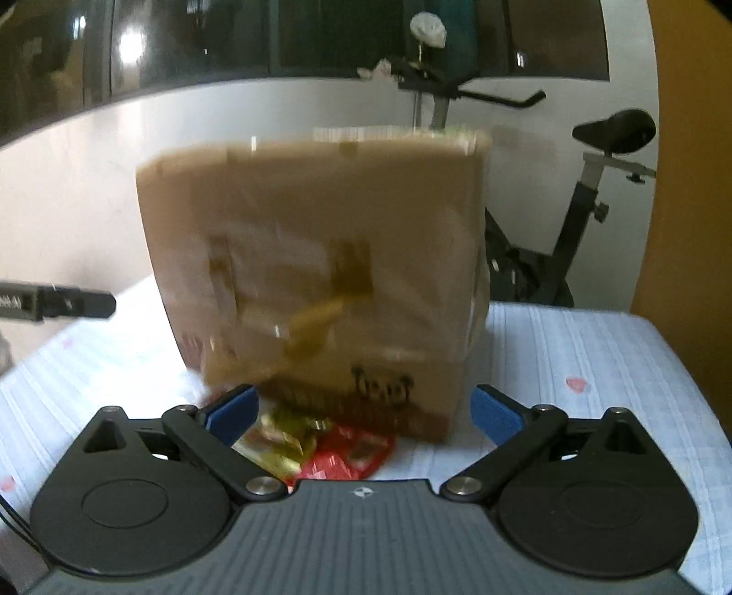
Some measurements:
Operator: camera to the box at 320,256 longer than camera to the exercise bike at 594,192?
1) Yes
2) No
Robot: 2) No
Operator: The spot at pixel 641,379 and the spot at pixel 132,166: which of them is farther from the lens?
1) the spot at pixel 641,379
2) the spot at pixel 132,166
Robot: 2) the spot at pixel 132,166
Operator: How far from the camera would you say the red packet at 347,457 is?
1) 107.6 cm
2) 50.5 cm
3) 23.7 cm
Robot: 3) 23.7 cm
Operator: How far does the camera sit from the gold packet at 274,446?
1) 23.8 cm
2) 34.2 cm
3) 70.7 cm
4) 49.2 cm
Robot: 1) 23.8 cm
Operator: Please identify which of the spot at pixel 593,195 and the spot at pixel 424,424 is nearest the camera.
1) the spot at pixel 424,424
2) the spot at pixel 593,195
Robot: 1) the spot at pixel 424,424
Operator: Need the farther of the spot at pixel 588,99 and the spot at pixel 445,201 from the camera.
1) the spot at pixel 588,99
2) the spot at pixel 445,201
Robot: 1) the spot at pixel 588,99
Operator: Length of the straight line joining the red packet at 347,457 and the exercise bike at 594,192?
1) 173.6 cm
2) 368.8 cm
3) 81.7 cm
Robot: 3) 81.7 cm
